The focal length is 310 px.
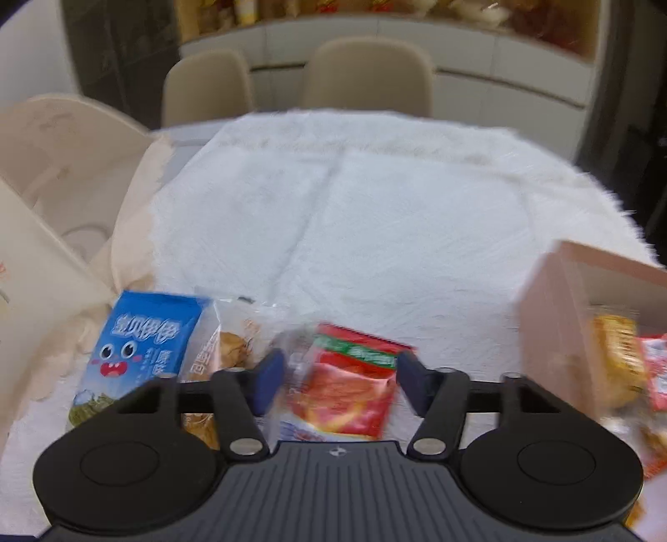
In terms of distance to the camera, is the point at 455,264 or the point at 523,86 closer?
the point at 455,264

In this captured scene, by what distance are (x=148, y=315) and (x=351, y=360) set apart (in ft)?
0.492

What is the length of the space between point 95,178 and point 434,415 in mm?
603

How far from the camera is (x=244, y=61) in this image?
0.900 meters

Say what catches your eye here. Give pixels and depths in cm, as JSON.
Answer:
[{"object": "white-clothed counter", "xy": [375, 217], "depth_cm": 27.8}, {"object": "blue seaweed packet", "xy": [142, 350], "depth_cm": 17.7}, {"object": "red snack packet", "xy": [352, 386], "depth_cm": 16.8}]

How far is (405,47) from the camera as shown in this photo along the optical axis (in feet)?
2.170

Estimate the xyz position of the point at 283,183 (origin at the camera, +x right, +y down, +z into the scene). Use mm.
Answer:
(-60, -108, 321)

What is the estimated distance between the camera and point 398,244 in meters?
0.255

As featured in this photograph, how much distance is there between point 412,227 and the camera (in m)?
0.269

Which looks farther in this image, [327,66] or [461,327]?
[327,66]

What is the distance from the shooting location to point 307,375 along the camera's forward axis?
17.3 centimetres

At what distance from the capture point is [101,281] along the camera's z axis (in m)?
0.210

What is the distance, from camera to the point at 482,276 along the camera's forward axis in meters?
0.230

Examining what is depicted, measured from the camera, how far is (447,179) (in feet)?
1.051

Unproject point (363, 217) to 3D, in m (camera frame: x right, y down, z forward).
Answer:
(0.023, -0.060, 0.279)

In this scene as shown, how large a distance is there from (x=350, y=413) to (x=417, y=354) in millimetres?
61

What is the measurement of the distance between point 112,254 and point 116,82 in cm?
154.9

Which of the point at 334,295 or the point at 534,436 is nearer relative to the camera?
the point at 534,436
